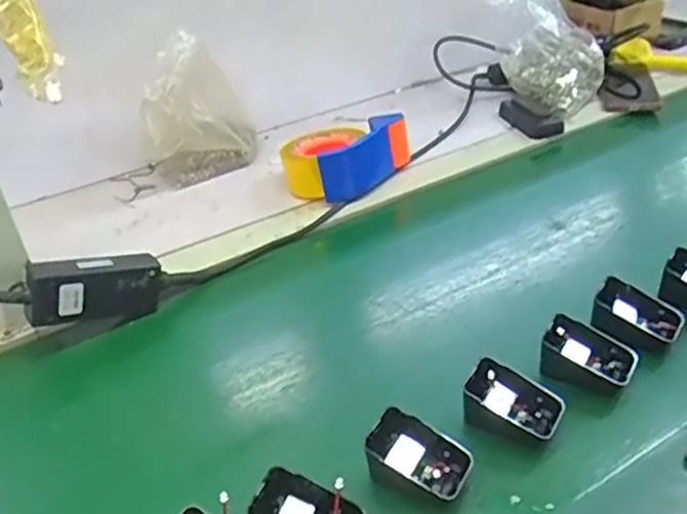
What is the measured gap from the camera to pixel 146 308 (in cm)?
64.1

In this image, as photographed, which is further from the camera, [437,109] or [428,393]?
[437,109]

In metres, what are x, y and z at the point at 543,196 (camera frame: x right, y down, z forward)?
(0.286, -0.087, 0.964)

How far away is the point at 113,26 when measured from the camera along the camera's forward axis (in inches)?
33.53

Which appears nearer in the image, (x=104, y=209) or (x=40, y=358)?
(x=40, y=358)

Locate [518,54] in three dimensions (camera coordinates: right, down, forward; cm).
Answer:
(26.2, -30.4, 101.1)

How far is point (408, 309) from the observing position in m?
0.643

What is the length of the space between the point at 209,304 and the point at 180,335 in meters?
0.042

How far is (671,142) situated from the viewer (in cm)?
90.6

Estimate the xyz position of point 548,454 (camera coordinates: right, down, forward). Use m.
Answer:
(0.143, 0.138, 0.473)

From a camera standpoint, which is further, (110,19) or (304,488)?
(110,19)

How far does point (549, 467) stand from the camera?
1.534ft

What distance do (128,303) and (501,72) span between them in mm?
681

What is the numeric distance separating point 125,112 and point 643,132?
708mm

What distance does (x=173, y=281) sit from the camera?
66.3 centimetres

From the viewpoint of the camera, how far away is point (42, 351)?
628 mm

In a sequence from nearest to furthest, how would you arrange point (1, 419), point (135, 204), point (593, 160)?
point (1, 419), point (135, 204), point (593, 160)

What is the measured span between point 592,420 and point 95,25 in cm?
73.5

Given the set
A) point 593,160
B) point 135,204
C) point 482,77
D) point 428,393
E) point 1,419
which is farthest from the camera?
point 482,77

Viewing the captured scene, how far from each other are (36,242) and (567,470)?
0.636m

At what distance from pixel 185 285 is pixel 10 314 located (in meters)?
0.163

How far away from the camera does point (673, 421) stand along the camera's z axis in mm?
499

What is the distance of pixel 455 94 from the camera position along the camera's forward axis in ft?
3.386
